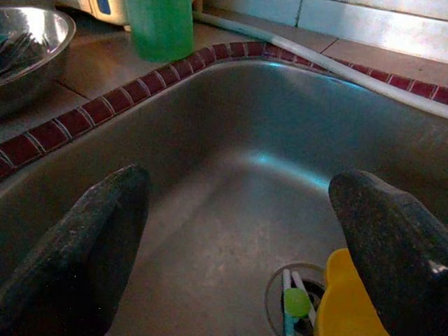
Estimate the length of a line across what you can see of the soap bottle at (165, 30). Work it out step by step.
Physical size ≈ 5.8 cm
Edges: (131, 30), (192, 30)
Size in pixels = 192 − 131 = 61 px
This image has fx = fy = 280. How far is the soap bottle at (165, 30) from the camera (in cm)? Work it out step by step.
Distance from the camera = focal length × physical size ÷ size in pixels = 280 × 5.8 ÷ 61 = 26.6 cm
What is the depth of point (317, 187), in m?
0.341
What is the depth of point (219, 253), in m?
0.301
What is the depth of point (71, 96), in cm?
22.6
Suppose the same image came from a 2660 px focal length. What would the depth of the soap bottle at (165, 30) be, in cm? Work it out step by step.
Distance from the camera = focal length × physical size ÷ size in pixels = 2660 × 5.8 ÷ 61 = 252.9 cm
